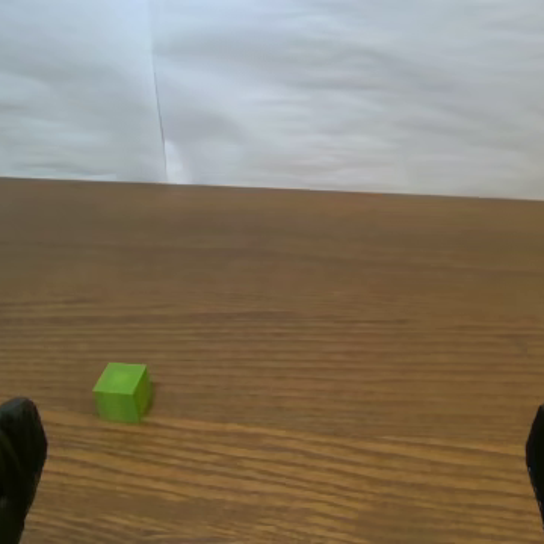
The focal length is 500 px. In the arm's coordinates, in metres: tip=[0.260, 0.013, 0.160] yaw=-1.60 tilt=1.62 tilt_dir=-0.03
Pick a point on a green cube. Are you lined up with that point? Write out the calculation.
Green cube: at (124, 392)
Going straight down, the gripper lands: below the image
Error right in the image ≈ -0.110 m
Error up in the image ≈ 0.148 m
Image right, in the arm's axes = (cos(yaw), sin(yaw)) = (cos(-1.60), sin(-1.60)) = (-0.029, -1.000)
Image up, in the arm's axes = (-sin(yaw), cos(yaw)) = (1.000, -0.029)
Move = error right × image right + error up × image up = -0.110 × (-0.029, -1.000) + 0.148 × (1.000, -0.029) = (0.151, 0.106) m
Target = tip + move = (0.260, 0.013) + (0.151, 0.106) = (0.411, 0.119) m
Length of the move = √(0.151² + 0.106²) = 0.184 m
Lined up (within 0.02 m)? 0.184 ≥ 0.02, so no
